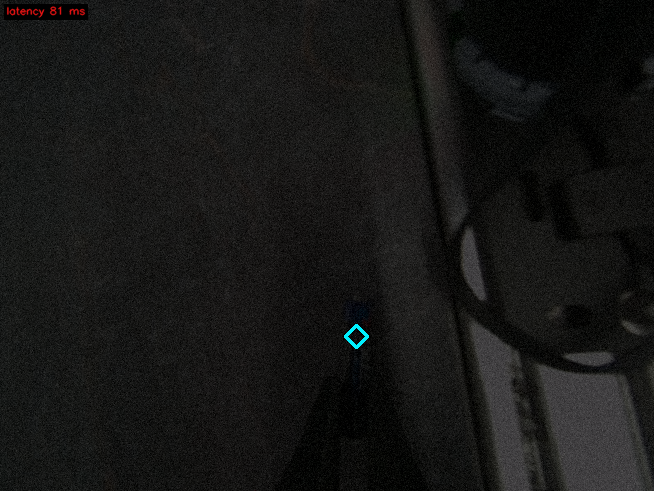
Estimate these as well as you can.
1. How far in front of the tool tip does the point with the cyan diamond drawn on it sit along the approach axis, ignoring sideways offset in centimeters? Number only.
1.4
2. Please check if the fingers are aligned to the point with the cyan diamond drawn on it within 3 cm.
Yep
